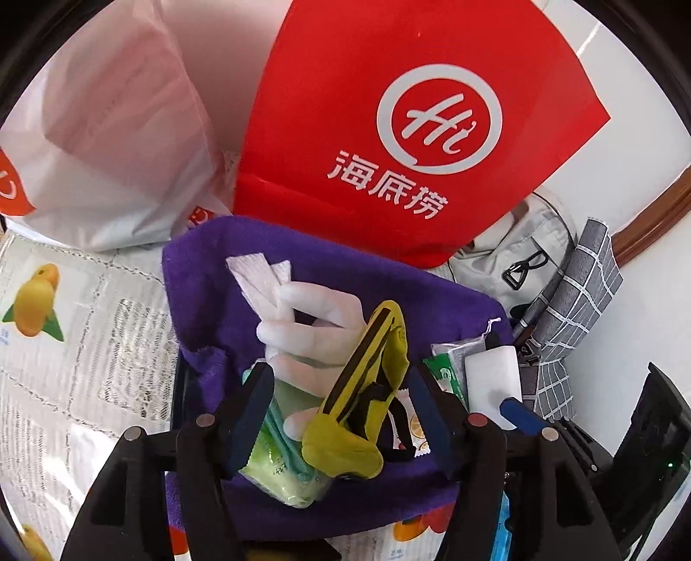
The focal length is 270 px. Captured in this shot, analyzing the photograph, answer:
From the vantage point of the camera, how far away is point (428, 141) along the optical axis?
5.76 inches

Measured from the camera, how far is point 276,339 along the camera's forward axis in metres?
0.155

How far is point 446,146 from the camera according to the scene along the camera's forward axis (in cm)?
14.7

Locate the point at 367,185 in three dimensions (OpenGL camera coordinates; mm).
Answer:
(20, 86, -186)

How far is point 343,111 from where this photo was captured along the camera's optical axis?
0.438 ft

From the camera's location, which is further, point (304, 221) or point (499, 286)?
point (499, 286)

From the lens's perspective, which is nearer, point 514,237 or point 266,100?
point 266,100

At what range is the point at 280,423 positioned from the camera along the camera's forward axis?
0.124 m

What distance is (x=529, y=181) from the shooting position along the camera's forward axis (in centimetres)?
16.3

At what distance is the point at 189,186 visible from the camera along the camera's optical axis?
0.165 m

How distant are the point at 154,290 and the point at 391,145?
19.9cm

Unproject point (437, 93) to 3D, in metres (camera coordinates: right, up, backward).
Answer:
(0.057, 0.122, -0.114)

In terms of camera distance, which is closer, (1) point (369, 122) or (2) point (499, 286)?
(1) point (369, 122)

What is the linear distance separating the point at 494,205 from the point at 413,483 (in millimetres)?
249

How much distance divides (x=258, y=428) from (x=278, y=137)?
17.0 cm

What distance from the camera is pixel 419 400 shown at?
0.333 feet

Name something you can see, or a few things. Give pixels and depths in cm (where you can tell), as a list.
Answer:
- green tissue pack (276, 479): 12.1 cm
- fruit-print tablecloth (64, 324)
- white plastic bag (108, 129)
- purple cloth-lined basket (202, 268): 15.4 cm
- red paper bag (410, 108): 12.6 cm
- white glove (311, 339): 16.1 cm

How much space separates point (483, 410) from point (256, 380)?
0.222m
